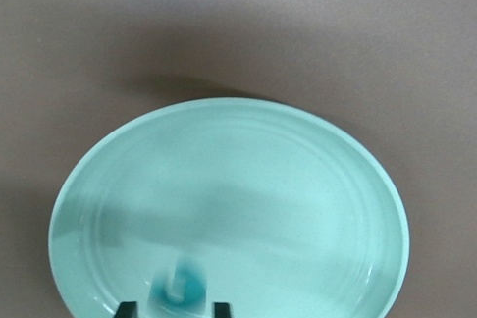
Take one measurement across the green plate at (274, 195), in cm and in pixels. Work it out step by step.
Real size ≈ 19.1 cm
Opposite edges: (53, 275), (401, 201)
Size in pixels = √((401 − 53)² + (275 − 201)²) = 356 px
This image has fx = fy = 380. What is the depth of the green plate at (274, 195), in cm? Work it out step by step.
Distance = focal length × real size ÷ size in pixels = 380 × 19.1 ÷ 356 = 20.4 cm
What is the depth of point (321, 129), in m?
0.18
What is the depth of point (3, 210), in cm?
23.0
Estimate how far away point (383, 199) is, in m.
0.20
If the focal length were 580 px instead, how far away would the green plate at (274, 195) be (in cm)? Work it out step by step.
Distance = focal length × real size ÷ size in pixels = 580 × 19.1 ÷ 356 = 31.1 cm
